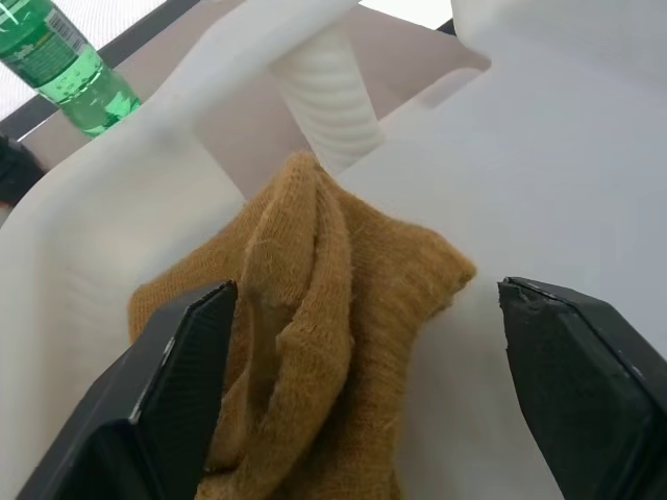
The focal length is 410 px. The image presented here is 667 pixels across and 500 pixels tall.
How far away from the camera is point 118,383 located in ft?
0.202

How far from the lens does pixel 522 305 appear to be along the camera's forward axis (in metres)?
0.087

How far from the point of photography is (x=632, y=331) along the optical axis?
6.7 cm

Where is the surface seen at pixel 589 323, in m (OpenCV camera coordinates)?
(0.045, 0.013, 0.070)

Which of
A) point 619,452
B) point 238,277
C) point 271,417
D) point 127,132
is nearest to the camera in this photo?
point 619,452

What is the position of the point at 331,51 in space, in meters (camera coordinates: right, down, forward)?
(0.002, -0.078, 0.161)

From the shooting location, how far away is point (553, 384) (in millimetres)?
74

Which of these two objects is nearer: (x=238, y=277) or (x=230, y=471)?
(x=230, y=471)

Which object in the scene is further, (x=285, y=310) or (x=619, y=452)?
(x=285, y=310)

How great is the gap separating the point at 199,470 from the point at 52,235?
4.31 inches

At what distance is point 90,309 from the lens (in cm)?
13.4

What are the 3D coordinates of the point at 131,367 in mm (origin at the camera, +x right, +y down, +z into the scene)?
(-31, 18, 64)

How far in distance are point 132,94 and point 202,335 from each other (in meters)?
0.342

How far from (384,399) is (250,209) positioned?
0.060 m

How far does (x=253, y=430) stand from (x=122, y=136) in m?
0.110

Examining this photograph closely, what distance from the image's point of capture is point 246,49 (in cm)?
13.9

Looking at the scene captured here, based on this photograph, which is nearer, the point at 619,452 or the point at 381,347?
the point at 619,452

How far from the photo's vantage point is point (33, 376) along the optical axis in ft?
0.358

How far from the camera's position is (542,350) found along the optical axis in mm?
79

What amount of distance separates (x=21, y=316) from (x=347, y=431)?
0.340ft

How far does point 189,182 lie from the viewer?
0.160 metres

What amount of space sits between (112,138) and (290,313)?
97mm

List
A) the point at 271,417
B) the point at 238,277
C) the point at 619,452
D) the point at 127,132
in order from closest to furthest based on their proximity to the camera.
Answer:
the point at 619,452
the point at 271,417
the point at 238,277
the point at 127,132
